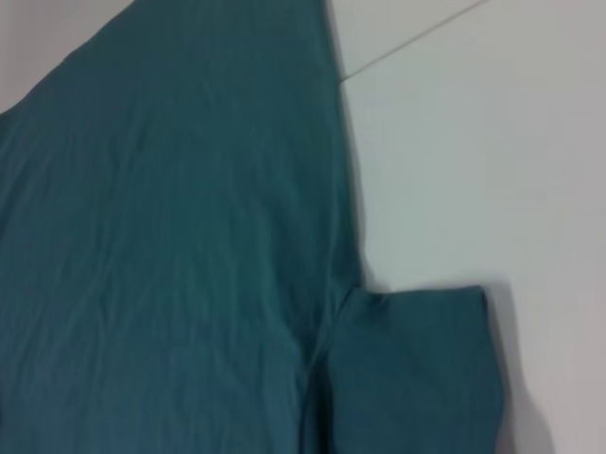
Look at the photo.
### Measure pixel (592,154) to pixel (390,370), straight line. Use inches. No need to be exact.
6

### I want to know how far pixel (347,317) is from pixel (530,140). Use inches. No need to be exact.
5

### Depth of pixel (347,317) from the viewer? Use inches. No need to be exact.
13

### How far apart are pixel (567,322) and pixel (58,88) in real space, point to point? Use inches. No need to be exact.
26

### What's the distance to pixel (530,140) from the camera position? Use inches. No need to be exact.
12

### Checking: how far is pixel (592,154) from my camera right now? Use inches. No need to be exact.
11

